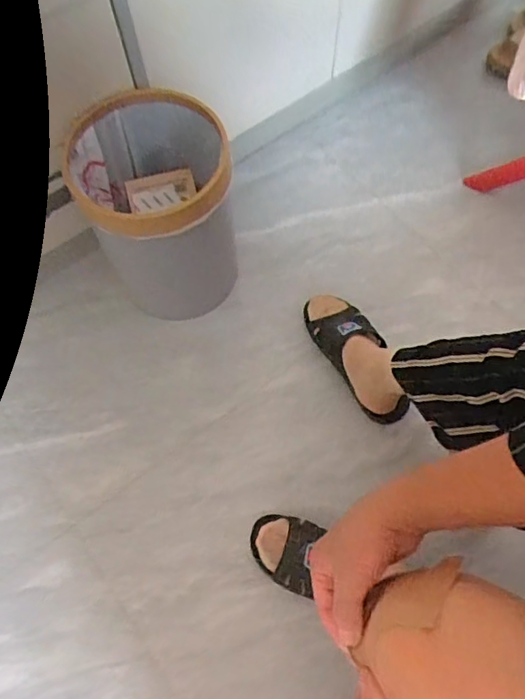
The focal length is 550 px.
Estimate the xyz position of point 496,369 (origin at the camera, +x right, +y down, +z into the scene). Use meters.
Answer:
(0.257, 0.022, 0.602)

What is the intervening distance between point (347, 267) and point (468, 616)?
0.71 meters

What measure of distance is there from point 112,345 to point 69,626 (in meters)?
0.43

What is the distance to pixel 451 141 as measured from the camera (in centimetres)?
110.0

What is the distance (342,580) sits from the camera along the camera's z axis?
1.303 feet

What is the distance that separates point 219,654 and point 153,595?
124 mm

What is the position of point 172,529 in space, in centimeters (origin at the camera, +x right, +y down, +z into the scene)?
(-13.6, 27.2, 83.0)

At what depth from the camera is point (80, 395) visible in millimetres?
907

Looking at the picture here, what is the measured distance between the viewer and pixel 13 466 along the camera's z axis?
87.4cm

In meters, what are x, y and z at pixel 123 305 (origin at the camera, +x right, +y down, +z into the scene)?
(-0.242, -0.077, 0.953)

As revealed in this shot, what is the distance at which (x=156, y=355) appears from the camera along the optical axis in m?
0.94

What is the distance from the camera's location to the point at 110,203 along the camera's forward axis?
0.84 meters

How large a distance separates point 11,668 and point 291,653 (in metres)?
0.39

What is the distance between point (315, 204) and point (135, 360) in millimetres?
464

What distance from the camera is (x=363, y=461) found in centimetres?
85.9

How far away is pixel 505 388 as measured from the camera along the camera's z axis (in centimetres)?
58.5

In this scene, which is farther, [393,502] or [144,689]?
[144,689]

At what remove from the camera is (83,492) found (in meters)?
0.85

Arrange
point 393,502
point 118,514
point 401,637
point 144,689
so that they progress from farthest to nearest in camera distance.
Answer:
point 118,514 → point 144,689 → point 393,502 → point 401,637

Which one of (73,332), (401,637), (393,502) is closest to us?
(401,637)

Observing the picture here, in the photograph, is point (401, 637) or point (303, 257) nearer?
point (401, 637)

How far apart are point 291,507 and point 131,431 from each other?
283mm

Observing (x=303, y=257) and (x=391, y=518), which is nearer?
(x=391, y=518)
